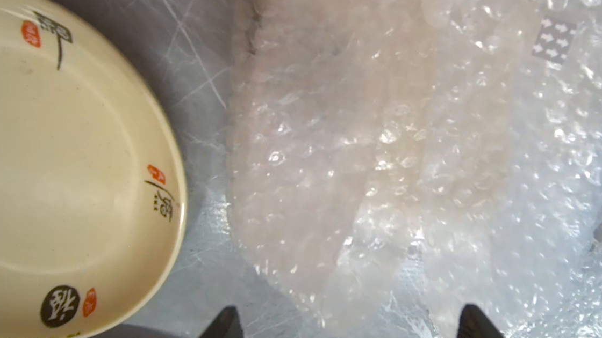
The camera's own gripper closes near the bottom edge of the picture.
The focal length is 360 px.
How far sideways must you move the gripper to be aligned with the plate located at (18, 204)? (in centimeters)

left by 15.0

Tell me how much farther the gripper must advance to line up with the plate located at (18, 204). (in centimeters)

6.7

